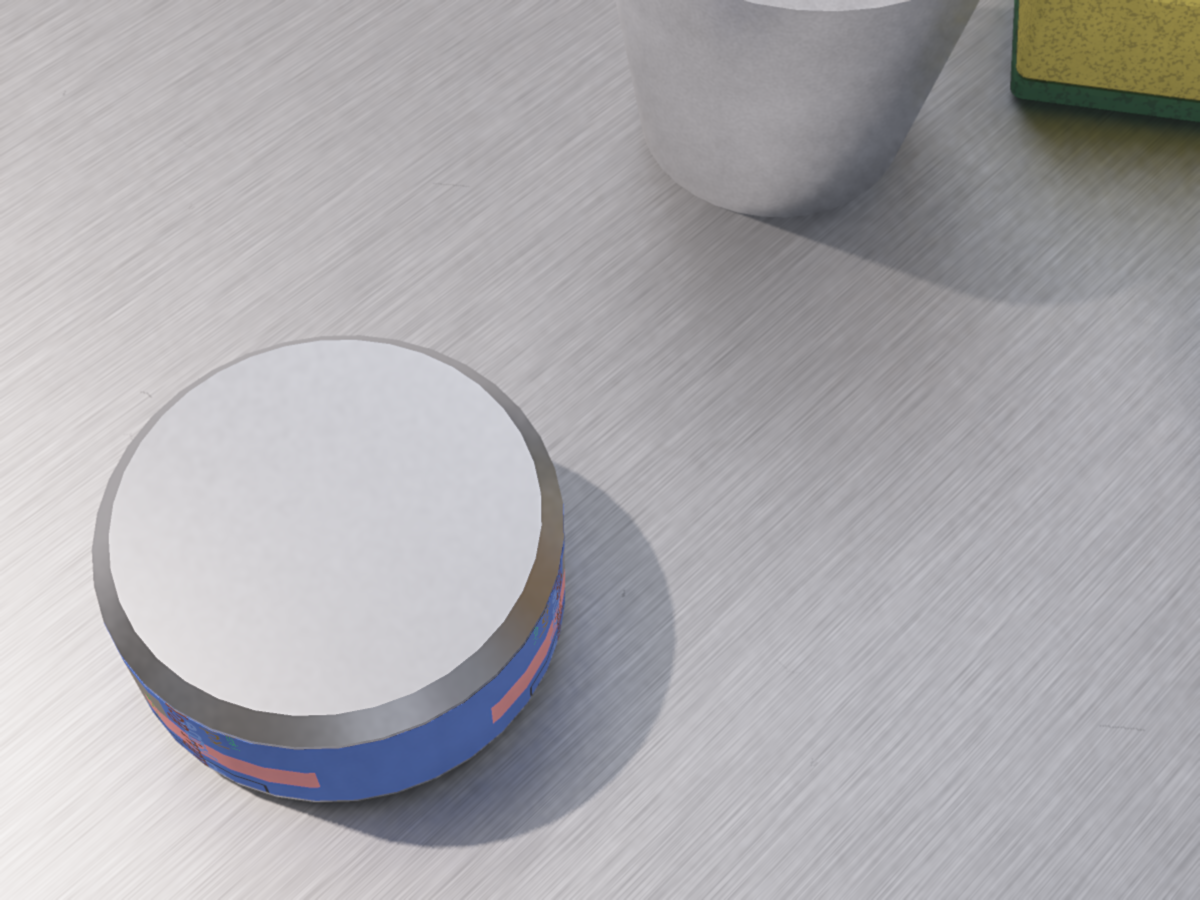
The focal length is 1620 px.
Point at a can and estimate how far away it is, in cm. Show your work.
Pixel: (334, 566)
Edges: (93, 568), (564, 568)
Span in the image = 564 - 93 = 471 px
True span ≈ 8.3 cm
Distance = focal length × true span / span in the image = 1620 × 8.3 / 471 = 28.5 cm
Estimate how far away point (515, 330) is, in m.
0.35
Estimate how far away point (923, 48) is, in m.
0.32
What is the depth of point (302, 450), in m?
0.30
